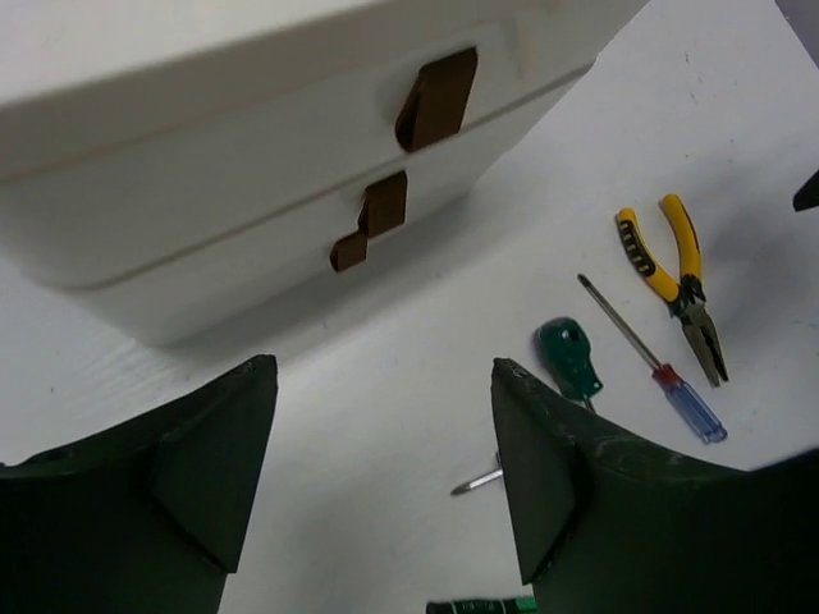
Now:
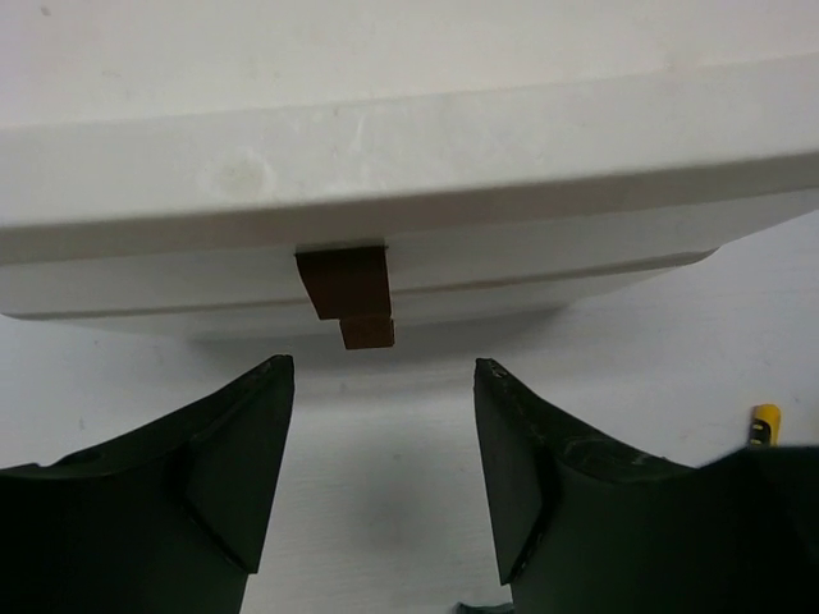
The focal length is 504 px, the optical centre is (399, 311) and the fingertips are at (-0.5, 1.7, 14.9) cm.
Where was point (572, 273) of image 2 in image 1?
[509, 109]
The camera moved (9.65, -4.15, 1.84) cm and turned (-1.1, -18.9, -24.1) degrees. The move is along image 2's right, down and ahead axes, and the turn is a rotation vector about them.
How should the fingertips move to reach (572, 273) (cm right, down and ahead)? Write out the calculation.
Same point in image 1: (509, 109)
Lens distortion: small
Corrected for the turn = (509, 109) rotated by (1.1, 18.9, 24.1) degrees = (796, 175)
Shift in x = 796 - 572 = 224 px
Pixels from centre = 796 - 399 = 397 px
Depth = (focal length · move right - pixels from centre · move ahead) / shift = (504 · 9.65 - 397 · 1.84) / 224 = (4863.6 - 730.48) / 224 = 4133.12 / 224 = 18.5 cm
Right of the camera = (x - centre x) · depth / focal length = (572 - 399) · 18.5 / 504 = 6.4 cm
Down from the camera = (y - centre y) · depth / focal length = (273 - 311) · 18.5 / 504 = -1.4 cm
From the fingertips = (right, down, depth) - fingertips = (6.4, -1.4, 18.5) - (-0.5, 1.7, 14.9) = (6.9, -3.1, 3.6) cm
Would closing now pinch that exact spot? no
